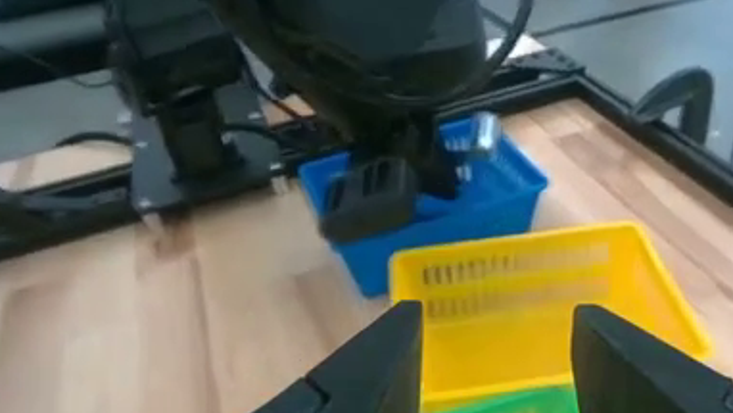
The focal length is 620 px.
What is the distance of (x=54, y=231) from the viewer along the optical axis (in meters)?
0.539

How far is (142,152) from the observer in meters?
0.601

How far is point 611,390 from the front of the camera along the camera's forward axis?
0.081 meters

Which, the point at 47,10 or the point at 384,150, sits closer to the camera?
the point at 384,150

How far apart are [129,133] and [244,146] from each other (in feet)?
0.462

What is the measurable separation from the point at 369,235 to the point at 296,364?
0.366ft

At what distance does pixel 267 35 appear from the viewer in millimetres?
307

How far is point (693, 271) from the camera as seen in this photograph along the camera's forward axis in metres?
0.398

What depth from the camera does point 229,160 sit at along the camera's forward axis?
55.9 cm

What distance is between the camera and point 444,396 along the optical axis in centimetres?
28.5

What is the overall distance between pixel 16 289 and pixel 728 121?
2237 mm

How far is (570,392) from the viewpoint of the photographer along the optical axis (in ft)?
0.901

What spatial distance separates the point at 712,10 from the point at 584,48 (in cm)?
76.2

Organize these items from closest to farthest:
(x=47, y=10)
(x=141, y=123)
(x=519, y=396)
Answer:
(x=519, y=396) < (x=141, y=123) < (x=47, y=10)

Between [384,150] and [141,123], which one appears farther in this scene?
[141,123]

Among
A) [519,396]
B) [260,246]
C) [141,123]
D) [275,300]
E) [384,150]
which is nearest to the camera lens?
[519,396]

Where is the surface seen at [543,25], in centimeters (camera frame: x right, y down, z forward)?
(88.8, -90.2, 303.6)

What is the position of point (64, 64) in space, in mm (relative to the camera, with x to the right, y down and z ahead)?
(-357, -170, 801)

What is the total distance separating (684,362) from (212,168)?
50.9 cm

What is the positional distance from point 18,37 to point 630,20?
283.5 centimetres

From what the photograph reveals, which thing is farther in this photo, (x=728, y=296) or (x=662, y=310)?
(x=728, y=296)

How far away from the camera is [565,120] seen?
0.588 metres

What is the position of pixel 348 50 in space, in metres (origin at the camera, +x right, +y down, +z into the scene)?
(-0.007, -0.067, 0.273)
